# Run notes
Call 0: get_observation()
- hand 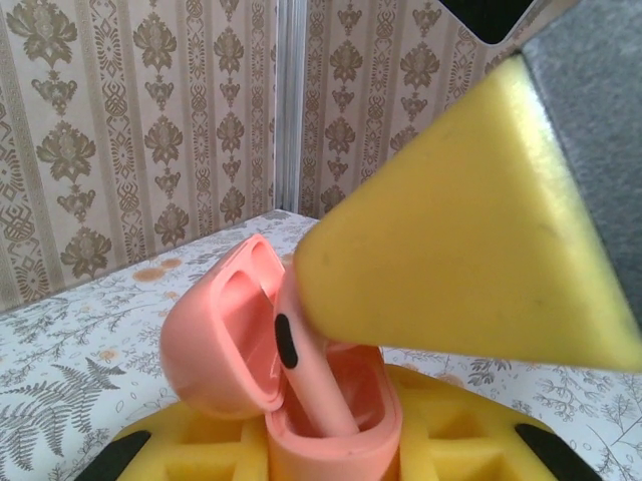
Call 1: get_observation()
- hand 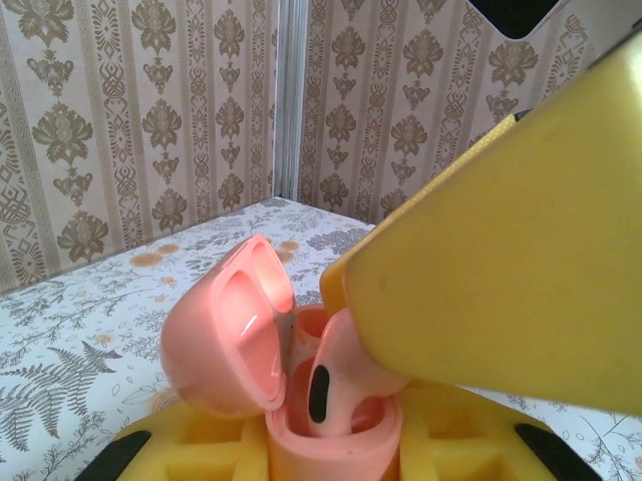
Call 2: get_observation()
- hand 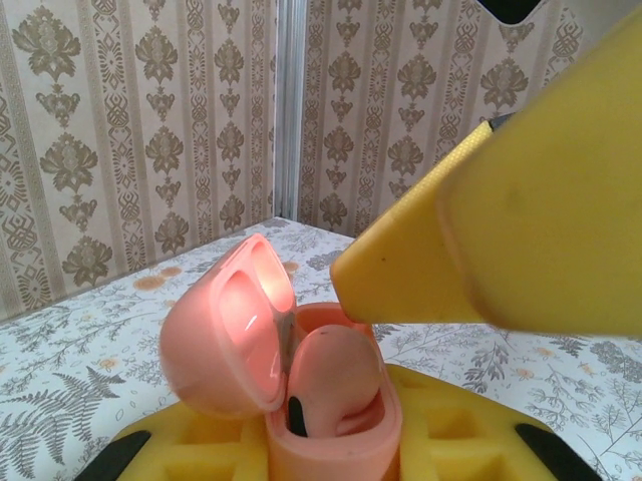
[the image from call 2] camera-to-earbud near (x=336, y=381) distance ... 60 millimetres
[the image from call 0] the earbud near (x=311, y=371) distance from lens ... 57 millimetres
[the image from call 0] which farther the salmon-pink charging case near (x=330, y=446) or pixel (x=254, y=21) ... Pixel (x=254, y=21)
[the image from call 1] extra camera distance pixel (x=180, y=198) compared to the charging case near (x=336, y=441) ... 597 millimetres
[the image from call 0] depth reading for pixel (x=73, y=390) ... 337 millimetres
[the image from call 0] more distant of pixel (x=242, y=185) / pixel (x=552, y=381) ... Pixel (x=242, y=185)
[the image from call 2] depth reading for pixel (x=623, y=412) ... 376 millimetres
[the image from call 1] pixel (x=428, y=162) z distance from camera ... 693 millimetres
